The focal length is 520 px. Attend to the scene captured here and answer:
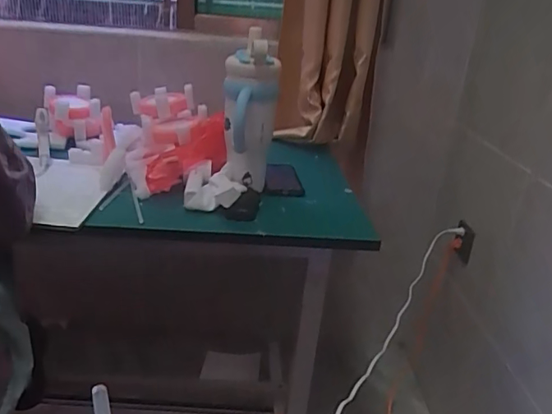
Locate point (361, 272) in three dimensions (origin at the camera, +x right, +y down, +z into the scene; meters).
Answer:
(0.282, 0.215, 1.723)

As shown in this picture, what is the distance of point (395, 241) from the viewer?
1674 mm

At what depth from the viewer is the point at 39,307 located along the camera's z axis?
156.6 centimetres

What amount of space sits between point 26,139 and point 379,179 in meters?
0.973

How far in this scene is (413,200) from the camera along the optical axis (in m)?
1.598

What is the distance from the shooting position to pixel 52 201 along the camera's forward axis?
1089mm

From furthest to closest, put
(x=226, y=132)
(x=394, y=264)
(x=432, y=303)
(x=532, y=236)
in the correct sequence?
(x=394, y=264) > (x=432, y=303) > (x=532, y=236) > (x=226, y=132)

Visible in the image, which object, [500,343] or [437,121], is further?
[437,121]

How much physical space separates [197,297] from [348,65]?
0.915 m

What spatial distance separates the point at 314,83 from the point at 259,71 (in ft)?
1.262

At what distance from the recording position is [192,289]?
1674 mm

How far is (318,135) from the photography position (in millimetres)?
1307

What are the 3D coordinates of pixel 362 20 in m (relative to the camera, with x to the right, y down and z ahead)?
(0.195, -0.422, 1.179)

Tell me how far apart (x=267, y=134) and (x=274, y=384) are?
776 millimetres

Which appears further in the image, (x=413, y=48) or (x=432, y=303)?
(x=432, y=303)

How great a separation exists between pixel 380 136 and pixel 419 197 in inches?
9.95

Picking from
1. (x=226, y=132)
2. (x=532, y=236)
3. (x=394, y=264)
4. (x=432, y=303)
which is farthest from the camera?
(x=394, y=264)

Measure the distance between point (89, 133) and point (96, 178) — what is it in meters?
0.206

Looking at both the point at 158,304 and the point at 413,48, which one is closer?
the point at 413,48

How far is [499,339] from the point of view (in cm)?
119.6

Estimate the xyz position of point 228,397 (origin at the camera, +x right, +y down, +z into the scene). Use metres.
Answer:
(-0.131, 0.524, 1.414)

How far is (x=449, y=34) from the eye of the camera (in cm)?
136.1

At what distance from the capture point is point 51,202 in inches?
42.88
